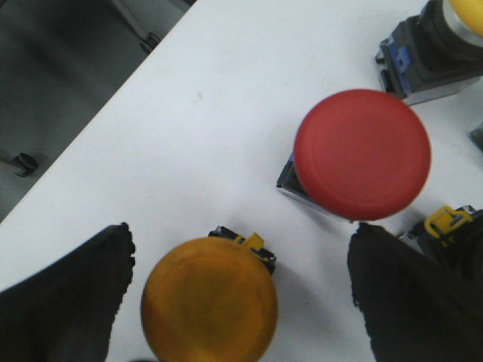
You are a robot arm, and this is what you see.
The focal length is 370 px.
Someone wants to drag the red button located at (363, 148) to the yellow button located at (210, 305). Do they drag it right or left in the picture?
left
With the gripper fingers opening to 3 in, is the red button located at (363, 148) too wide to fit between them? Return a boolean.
False
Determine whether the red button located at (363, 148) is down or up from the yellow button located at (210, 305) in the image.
up
